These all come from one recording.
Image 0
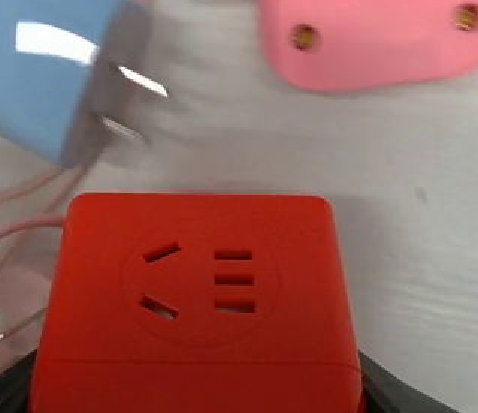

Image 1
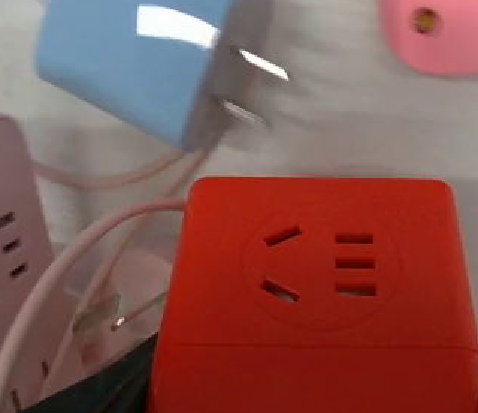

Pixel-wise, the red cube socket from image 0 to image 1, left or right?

right

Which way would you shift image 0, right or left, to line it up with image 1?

right

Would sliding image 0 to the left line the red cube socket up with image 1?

no

